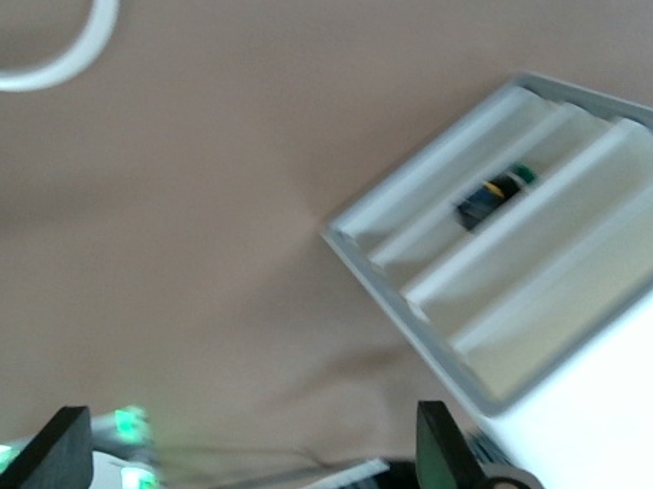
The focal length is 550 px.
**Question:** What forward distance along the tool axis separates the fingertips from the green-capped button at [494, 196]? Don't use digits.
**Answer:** thirty-six centimetres

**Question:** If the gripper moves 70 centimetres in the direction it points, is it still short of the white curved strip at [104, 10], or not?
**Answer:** no

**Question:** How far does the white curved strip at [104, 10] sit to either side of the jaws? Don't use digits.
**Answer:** thirteen centimetres left

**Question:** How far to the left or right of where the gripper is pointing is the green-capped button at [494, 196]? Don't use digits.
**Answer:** twenty centimetres right

